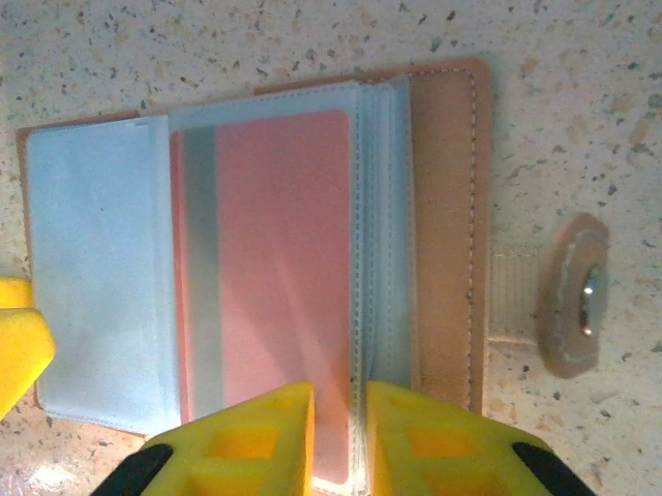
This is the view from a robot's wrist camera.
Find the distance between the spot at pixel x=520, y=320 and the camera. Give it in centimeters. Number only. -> 9.2
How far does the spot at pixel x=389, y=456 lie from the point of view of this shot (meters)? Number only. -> 0.060
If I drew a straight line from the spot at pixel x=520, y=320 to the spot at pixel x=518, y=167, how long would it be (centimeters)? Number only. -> 3.5
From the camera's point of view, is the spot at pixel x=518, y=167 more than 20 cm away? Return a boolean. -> false
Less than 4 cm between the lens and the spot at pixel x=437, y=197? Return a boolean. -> false
